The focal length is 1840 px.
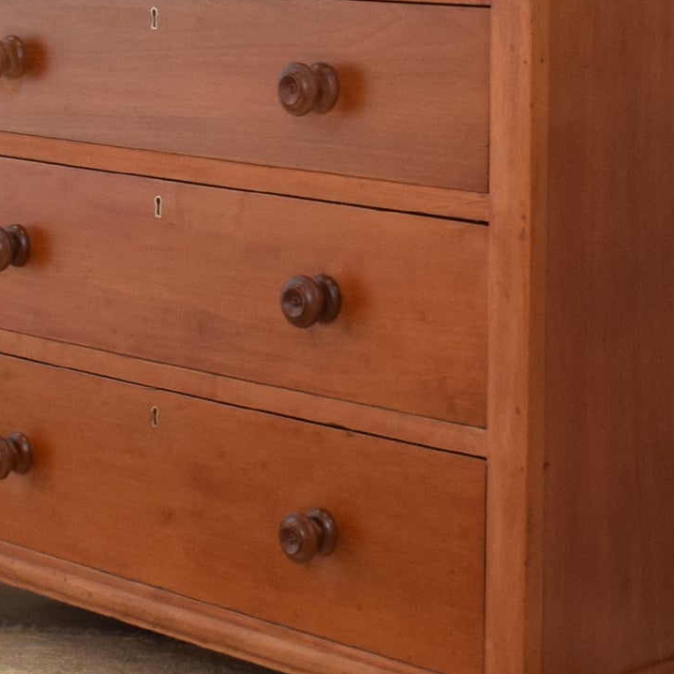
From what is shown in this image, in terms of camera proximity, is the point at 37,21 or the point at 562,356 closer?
the point at 562,356

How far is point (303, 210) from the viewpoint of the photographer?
172 cm

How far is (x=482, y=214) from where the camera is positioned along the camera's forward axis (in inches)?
62.5

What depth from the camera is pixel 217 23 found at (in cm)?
175

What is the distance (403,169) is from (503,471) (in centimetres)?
28

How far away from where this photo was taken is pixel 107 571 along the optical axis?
1.97 m

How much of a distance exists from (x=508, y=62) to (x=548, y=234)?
0.50 feet

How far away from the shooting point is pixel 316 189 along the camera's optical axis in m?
1.70

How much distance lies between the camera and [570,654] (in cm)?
168

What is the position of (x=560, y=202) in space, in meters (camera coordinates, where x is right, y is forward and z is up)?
(0.19, 1.58, 0.12)

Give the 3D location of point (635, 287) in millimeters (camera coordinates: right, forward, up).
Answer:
(271, 1674, 45)

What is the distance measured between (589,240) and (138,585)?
0.64m

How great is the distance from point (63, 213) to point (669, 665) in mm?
767

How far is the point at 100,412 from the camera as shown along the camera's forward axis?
194 centimetres

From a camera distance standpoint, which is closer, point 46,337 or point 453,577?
point 453,577

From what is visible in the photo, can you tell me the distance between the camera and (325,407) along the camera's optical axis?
1744mm

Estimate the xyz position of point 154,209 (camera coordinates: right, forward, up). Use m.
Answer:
(-0.18, 1.84, 0.13)

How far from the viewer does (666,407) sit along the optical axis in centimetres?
173

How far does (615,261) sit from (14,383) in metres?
0.72

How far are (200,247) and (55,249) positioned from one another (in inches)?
8.3

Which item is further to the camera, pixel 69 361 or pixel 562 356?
pixel 69 361
